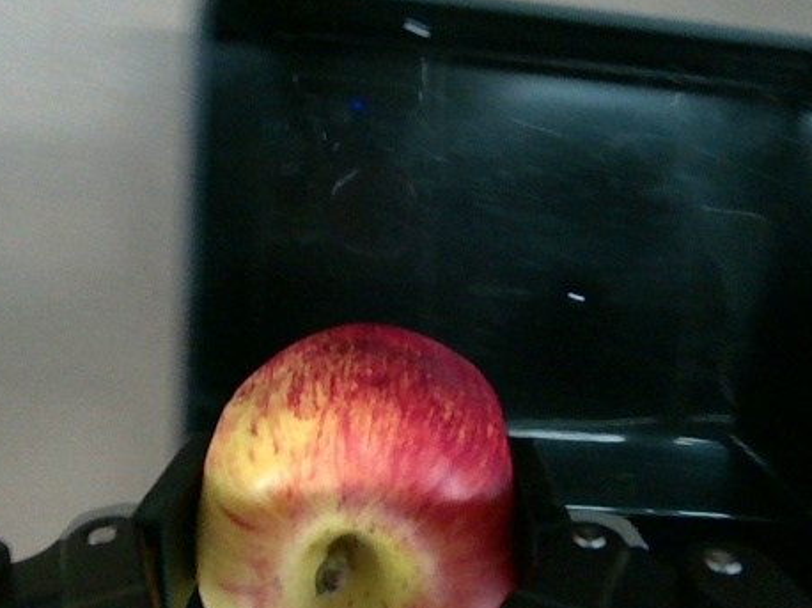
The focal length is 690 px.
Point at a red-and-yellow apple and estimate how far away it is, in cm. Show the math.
Location: (359, 490)
Endpoints: (203, 486), (511, 486)
Size in the image = 511 - 203 = 308 px
True size ≈ 6.2 cm
Distance = focal length · true size / size in the image = 690 · 6.2 / 308 = 13.9 cm
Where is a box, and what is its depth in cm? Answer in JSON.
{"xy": [578, 206], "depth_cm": 31.3}
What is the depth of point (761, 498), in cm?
34.8
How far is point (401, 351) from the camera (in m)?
0.15
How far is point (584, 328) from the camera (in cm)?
32.6
